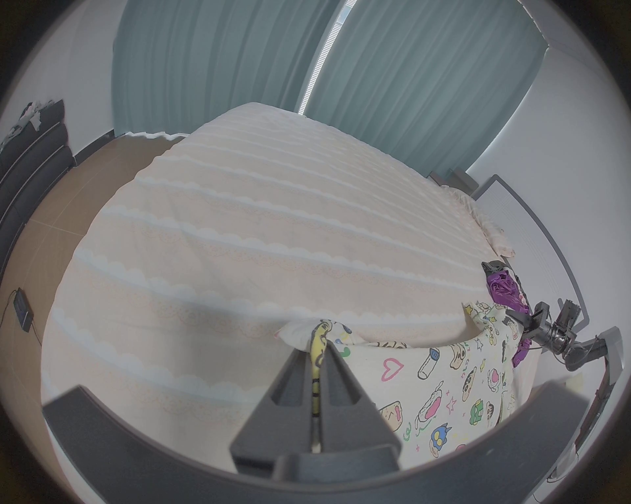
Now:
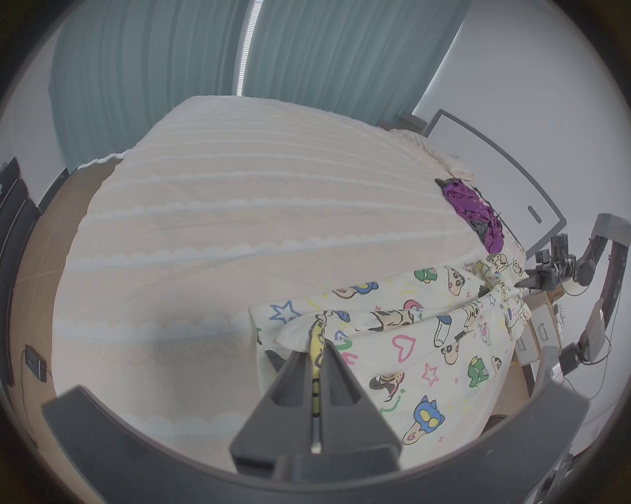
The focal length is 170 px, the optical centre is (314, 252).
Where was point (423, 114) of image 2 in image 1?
[477, 174]
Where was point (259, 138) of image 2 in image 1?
[313, 185]
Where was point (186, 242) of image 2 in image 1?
[190, 367]
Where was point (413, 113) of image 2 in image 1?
[467, 172]
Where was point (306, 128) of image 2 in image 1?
[366, 176]
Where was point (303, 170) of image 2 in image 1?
[359, 255]
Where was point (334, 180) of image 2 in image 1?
[391, 276]
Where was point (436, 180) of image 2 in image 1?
[483, 263]
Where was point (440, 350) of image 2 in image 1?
moved
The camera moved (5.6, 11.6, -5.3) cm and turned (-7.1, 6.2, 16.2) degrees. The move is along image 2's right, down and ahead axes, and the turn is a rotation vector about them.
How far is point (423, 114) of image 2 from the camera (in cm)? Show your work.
Match in image 1: (477, 174)
Lens distortion: too large to triangulate
Depth by eye ≈ 128.8 cm
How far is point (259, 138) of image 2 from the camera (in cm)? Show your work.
Match in image 1: (313, 185)
Lens distortion: too large to triangulate
Depth by eye ≈ 35.9 cm
